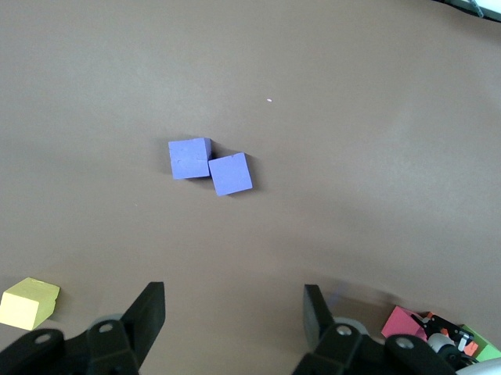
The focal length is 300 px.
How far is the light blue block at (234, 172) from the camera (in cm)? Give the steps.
Actual span ≈ 5.9 cm
Edge pixels: (213, 179), (248, 169)
Span in the image = √((248 - 213)² + (179 - 169)²) = 36 px
Distance from the camera = focal length × actual span / span in the image = 300 × 5.9 / 36 = 49.2 cm
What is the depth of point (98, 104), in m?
0.532
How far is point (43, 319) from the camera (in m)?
0.557
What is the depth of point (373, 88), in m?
0.528
